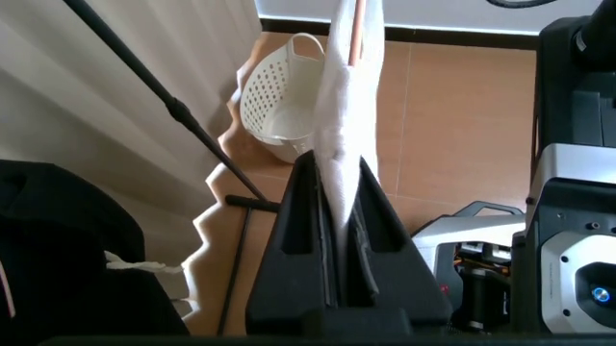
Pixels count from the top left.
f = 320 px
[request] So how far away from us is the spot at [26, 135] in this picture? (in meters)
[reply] Approx. 0.59 m
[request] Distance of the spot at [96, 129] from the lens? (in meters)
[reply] Approx. 0.73 m
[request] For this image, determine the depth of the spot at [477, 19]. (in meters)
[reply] Approx. 1.31 m
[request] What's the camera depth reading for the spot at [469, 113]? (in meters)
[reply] Approx. 1.33 m
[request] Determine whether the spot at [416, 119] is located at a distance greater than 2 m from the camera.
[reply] Nope
